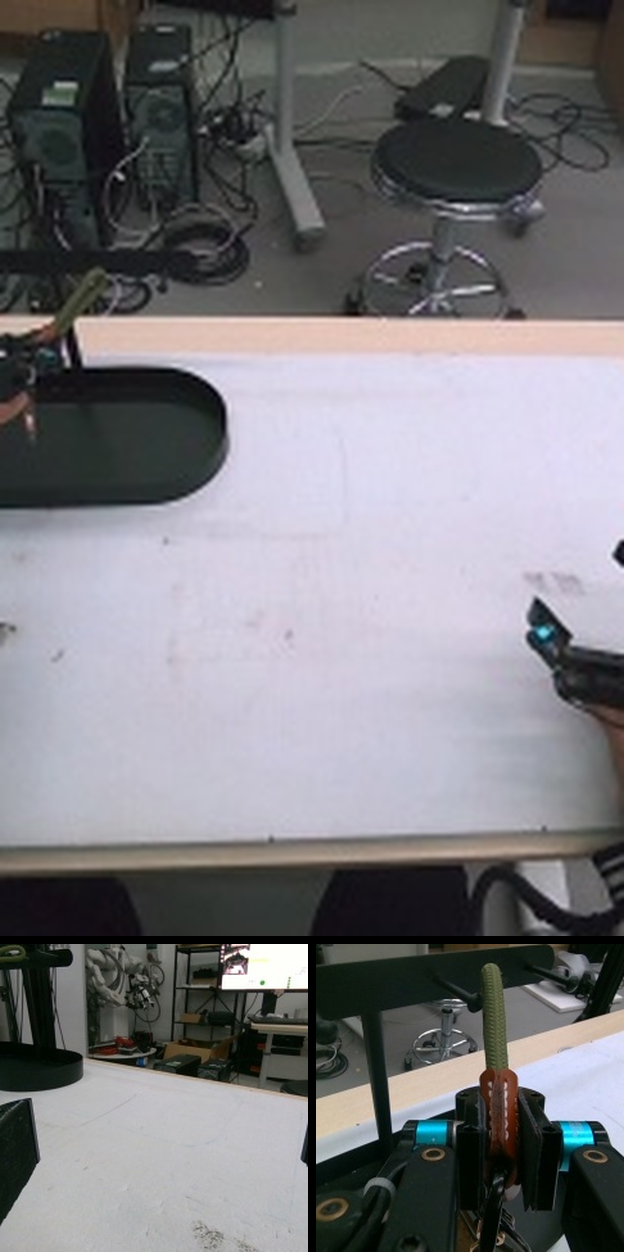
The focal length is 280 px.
Give me the range from the camera to pixel 261,1224. Give it in millimeters. Reply in plain English.
The estimated depth of pixel 261,1224 from the camera is 179 mm.
Compared with pixel 141,1150, is pixel 271,1001 closer to the camera? True or false?
false
What's the as-the-crow-flies distance from pixel 141,1150 to pixel 5,1091? Give it in millimeters. Reply in plain English.
As the crow flies, pixel 141,1150 to pixel 5,1091 is 248 mm.
Check whether the distance from the camera to pixel 172,1001 exceeds 1700 mm. True or false?
true
Depth estimate for pixel 72,1129, please. Give it in millimeters. Reply in plain English.
The depth of pixel 72,1129 is 288 mm.
Depth reading at pixel 5,1091? Give it in millimeters. Reply in plain English.
The estimated depth of pixel 5,1091 from the camera is 388 mm.
Camera distance of pixel 96,1056? Give it in millimeters. Reply in plain English.
The distance from the camera to pixel 96,1056 is 3230 mm.
